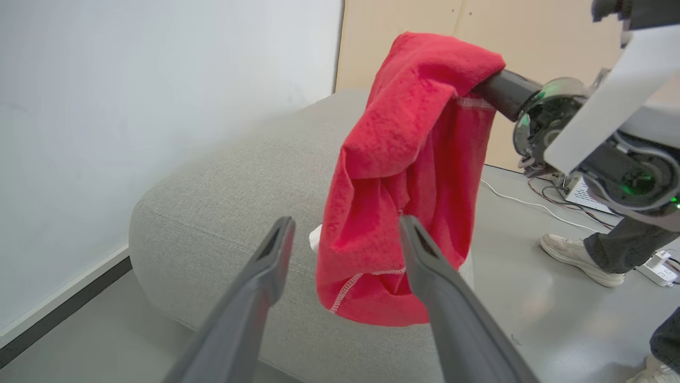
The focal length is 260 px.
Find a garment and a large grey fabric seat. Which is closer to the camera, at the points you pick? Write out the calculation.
Garment: at (414, 147), depth ≈ 16.1 cm
Large grey fabric seat: at (206, 213), depth ≈ 38.1 cm
Depths: 16.1 < 38.1
Answer: garment
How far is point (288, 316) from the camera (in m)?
0.343
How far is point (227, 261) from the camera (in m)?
0.356
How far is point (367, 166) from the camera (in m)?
0.166
